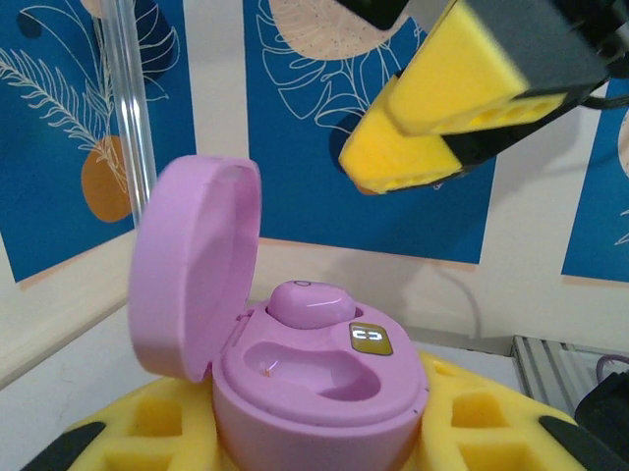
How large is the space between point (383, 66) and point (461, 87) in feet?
1.72

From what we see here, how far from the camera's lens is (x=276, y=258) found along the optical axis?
76.1 centimetres

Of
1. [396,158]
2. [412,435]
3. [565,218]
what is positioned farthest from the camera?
[565,218]

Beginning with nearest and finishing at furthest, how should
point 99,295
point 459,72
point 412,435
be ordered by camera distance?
point 412,435 < point 459,72 < point 99,295

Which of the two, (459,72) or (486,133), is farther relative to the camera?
(486,133)

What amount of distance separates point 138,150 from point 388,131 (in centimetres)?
69.4

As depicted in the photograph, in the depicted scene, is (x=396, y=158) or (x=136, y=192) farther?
(x=136, y=192)

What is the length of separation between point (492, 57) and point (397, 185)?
0.07 m

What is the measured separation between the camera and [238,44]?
64.8cm

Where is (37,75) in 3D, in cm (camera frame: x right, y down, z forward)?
(-41.1, -23.7, 56.7)

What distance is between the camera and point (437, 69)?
12.0 centimetres

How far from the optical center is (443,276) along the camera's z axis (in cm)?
67.3

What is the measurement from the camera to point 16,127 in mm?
546

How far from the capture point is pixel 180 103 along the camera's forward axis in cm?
71.4

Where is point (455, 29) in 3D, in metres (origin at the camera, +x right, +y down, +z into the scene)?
(0.042, -0.062, 0.116)

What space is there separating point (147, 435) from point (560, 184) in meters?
0.65

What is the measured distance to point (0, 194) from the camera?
0.54m

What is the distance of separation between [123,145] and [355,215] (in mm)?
464

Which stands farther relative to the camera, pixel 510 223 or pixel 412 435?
pixel 510 223

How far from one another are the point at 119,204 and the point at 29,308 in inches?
9.47

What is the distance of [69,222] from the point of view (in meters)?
0.64

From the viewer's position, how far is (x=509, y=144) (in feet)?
0.61

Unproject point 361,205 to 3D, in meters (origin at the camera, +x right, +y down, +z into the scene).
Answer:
(0.080, -0.051, 0.676)
